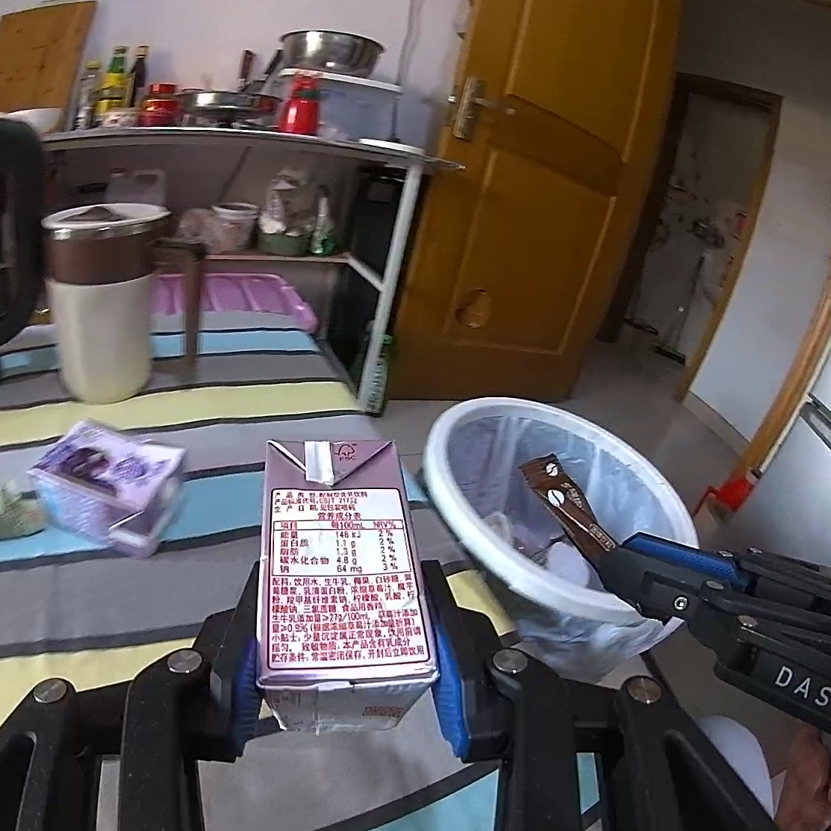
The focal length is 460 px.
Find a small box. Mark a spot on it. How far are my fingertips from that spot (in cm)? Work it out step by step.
Where the fingertips would meet: at (348, 573), depth ≈ 13.1 cm
Small box: at (344, 634), depth ≈ 8.8 cm
Forward = object depth − fingertip depth = 8.8 − 13.1 = -4.3 cm
Right of the fingertips ≈ -0.1 cm
Down from the fingertips ≈ 0.2 cm
Distance = √(forward² + right² + down²) = √((-4.3)² + (-0.1)² + 0.2²) = 4.3 cm
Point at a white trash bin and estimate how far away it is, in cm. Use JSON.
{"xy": [580, 627], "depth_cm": 24.4}
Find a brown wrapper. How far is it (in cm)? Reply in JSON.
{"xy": [547, 478], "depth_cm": 18.4}
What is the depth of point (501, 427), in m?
0.42
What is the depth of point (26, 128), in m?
0.19
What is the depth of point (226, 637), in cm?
8.6
